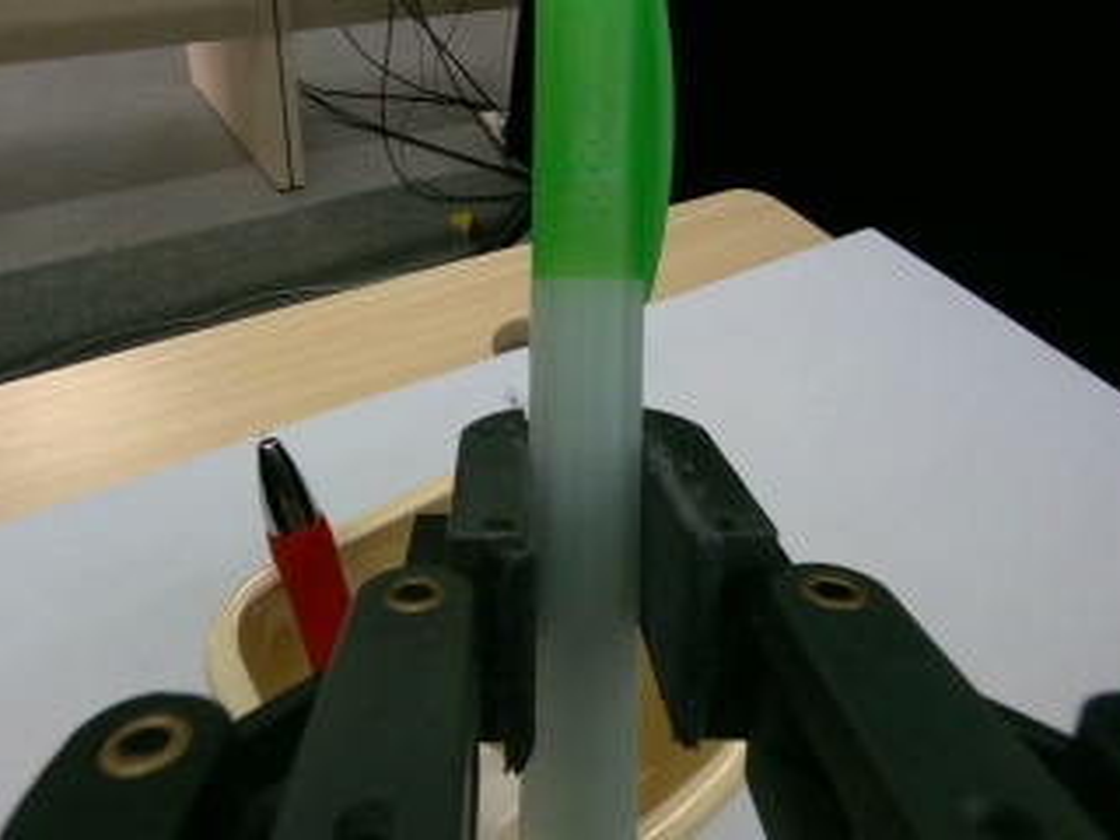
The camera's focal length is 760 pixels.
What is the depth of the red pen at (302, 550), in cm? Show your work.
Actual span: about 1.1 cm
Edges: (273, 561), (332, 540)
Span in the image = sqrt((332 - 273)^2 + (561 - 540)^2) = 63 px
Depth = focal length * actual span / span in the image = 760 * 1.1 / 63 = 13.3 cm
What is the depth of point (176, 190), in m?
1.67
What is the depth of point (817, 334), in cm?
40.8
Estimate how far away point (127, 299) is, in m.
1.41
